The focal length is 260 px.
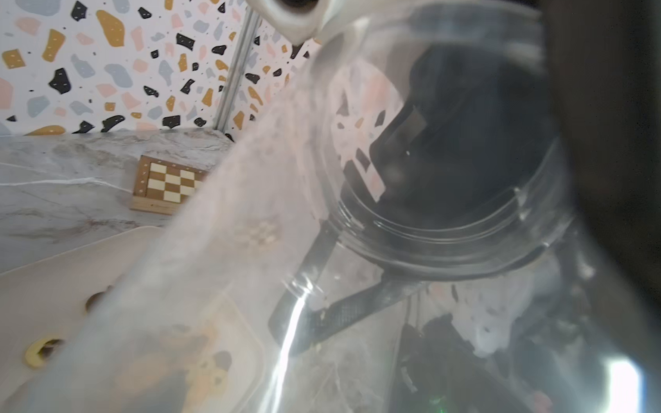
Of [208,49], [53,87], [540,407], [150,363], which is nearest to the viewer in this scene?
[540,407]

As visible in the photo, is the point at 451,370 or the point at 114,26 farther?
the point at 114,26

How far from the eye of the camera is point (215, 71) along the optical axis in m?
0.71

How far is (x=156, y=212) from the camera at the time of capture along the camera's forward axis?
0.44 m

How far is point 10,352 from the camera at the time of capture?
0.748 ft

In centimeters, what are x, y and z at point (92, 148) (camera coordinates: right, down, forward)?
(-44.4, -10.2, 46.7)

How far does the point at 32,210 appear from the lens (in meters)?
0.33

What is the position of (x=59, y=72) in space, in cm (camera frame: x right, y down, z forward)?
(-47.3, -21.9, 43.4)

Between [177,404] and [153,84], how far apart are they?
0.68 meters

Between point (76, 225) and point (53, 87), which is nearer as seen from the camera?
point (76, 225)

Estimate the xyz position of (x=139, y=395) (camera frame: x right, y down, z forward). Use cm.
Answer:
(-5.1, 4.7, 6.7)

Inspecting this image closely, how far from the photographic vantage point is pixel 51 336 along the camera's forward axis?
0.25 metres

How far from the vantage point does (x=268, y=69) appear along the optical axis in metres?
0.75

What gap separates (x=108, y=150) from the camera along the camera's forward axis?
0.48 m

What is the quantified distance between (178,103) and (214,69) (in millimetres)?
134

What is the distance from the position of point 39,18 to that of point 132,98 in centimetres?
18.8

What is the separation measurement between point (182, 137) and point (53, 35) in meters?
0.28

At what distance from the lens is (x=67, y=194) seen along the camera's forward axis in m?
0.38

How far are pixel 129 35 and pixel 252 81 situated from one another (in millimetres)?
323

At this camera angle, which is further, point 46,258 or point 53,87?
point 53,87

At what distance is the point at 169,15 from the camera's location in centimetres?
53.2

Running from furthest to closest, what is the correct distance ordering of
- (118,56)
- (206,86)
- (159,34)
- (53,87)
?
(206,86) → (159,34) → (118,56) → (53,87)

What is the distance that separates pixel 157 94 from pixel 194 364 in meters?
0.67
